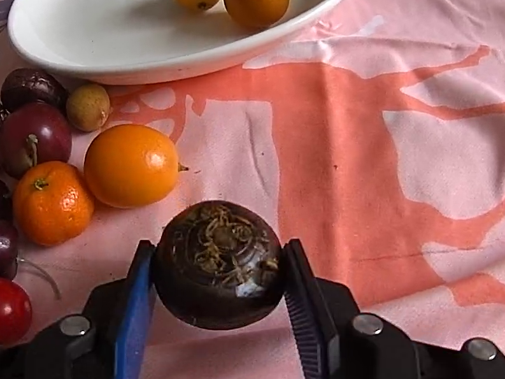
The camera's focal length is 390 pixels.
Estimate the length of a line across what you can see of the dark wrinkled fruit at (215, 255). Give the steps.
Real size ~ 3.9 cm
Opposite edges: (212, 201), (221, 329)
Size in pixels = sqrt((221 - 212)**2 + (329 - 201)**2) = 128 px
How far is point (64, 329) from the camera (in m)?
0.07
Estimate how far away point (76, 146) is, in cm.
19.9
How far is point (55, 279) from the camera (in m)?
0.15
